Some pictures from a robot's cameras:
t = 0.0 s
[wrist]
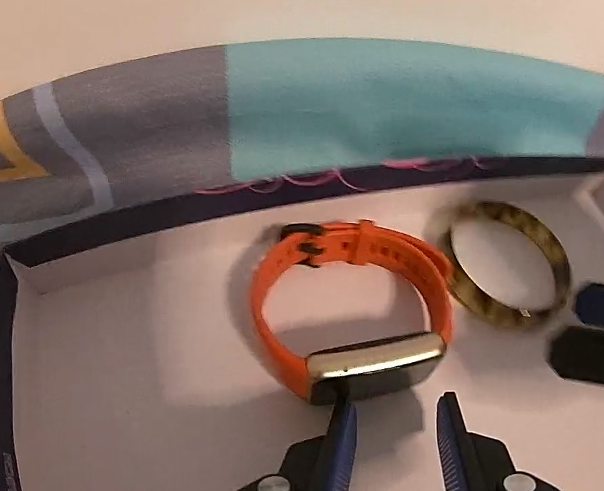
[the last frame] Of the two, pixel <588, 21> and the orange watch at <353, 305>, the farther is pixel <588, 21>.
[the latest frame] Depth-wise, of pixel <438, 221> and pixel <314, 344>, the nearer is pixel <314, 344>.
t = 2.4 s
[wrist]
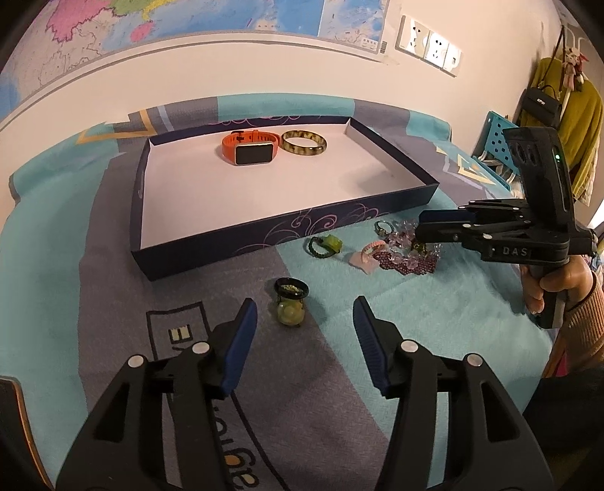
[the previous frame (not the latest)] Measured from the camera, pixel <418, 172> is 15.8 cm away.
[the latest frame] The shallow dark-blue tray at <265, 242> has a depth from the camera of 16.4 cm.
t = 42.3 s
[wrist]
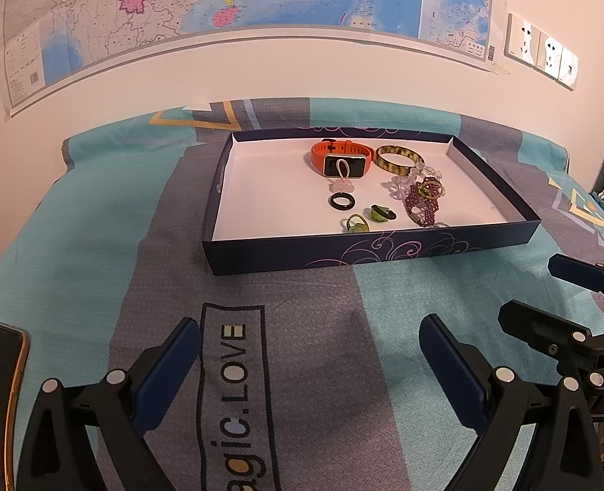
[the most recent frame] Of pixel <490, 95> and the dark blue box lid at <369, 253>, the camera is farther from pixel <490, 95>.
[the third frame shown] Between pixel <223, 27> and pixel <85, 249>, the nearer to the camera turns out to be pixel <85, 249>.
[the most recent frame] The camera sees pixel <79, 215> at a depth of 23.2 cm.
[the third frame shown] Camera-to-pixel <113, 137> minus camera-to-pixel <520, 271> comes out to 15.0 cm.
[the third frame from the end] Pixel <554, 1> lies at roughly 18.5 cm from the camera.
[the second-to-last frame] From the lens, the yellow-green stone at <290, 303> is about 13.6 cm away.
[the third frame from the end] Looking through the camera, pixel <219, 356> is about 13.3 cm away.
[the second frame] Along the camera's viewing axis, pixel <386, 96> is 40.8 cm out.
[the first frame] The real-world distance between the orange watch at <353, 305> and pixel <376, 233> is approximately 2.7 cm.
